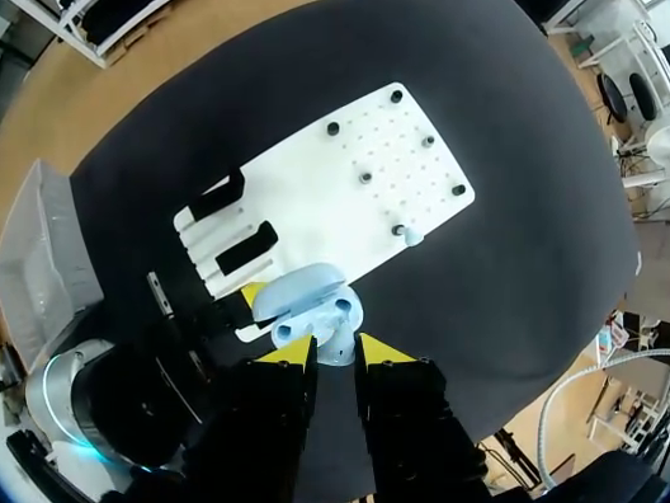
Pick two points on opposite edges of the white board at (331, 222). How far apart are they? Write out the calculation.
Real size ≈ 15.9 cm
Endpoints: (286, 138), (360, 276)
Apparent size = √((360 − 286)² + (276 − 138)²) = 157 px
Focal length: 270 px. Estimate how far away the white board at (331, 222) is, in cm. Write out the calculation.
Distance = focal length × real size ÷ apparent size = 270 × 15.9 ÷ 157 = 27.3 cm
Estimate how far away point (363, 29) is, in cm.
26.5
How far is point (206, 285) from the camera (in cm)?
25.4
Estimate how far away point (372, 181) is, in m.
0.263
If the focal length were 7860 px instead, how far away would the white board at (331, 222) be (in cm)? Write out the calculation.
Distance = focal length × real size ÷ apparent size = 7860 × 15.9 ÷ 157 = 796.0 cm
